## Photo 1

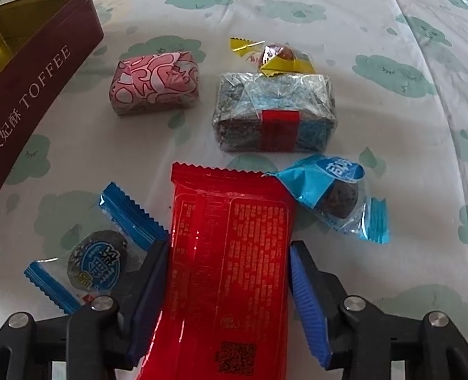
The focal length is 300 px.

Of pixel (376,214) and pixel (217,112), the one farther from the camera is pixel (217,112).
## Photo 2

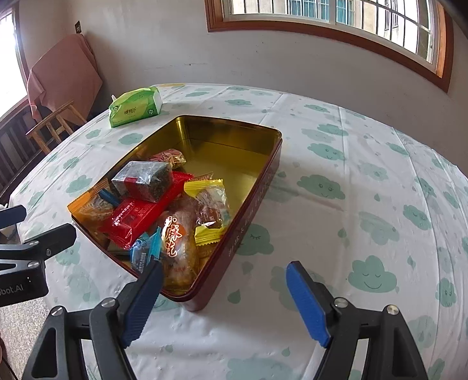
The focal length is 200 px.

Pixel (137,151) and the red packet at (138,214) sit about 4.4 inches from each other.
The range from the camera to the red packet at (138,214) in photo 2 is 7.0 inches.
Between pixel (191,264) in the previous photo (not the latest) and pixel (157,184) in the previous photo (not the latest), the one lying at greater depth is pixel (157,184) in the previous photo (not the latest).
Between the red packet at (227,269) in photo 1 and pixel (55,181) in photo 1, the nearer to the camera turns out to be the red packet at (227,269) in photo 1.
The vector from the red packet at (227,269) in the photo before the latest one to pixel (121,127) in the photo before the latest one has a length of 4.3 inches.
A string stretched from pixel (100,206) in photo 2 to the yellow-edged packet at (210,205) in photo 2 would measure 5.2 inches.
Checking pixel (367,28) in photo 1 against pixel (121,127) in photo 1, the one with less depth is pixel (121,127) in photo 1.
